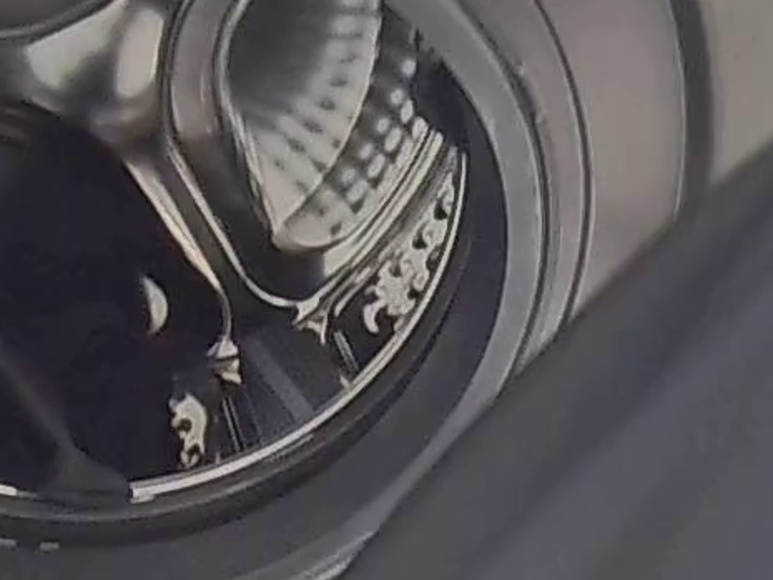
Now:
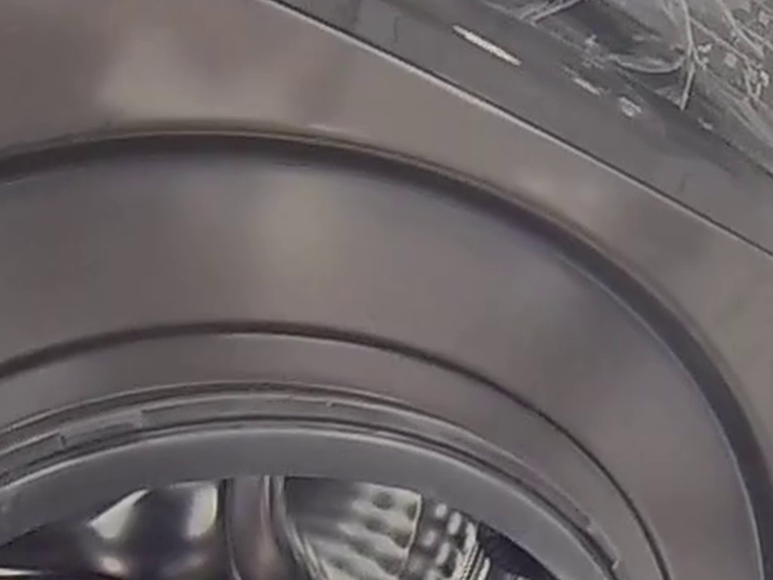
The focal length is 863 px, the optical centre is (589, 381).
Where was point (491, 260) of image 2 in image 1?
out of view
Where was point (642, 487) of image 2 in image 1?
[581, 51]
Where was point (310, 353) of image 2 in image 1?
out of view
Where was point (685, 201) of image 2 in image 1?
out of view
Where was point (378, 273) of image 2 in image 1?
out of view
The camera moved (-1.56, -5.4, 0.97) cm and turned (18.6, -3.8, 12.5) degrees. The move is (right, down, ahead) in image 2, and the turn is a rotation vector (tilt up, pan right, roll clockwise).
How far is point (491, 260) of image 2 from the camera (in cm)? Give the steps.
Same point in image 1: out of view, so can't triangulate
Depth by eye ≈ 24.6 cm
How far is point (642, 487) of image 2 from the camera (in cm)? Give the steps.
Same point in image 1: (581, 51)
Lens distortion: too large to triangulate
Depth by eye ≈ 30.4 cm
